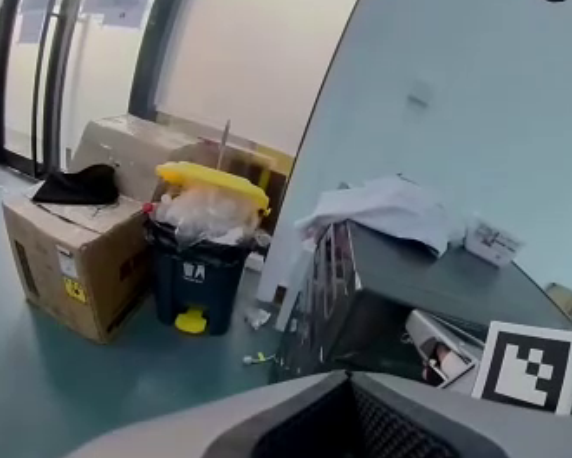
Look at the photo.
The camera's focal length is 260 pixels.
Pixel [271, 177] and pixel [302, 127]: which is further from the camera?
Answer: pixel [271, 177]
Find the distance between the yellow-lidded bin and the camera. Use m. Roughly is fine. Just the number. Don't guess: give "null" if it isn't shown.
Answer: 0.92
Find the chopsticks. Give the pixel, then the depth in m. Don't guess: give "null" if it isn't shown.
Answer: null
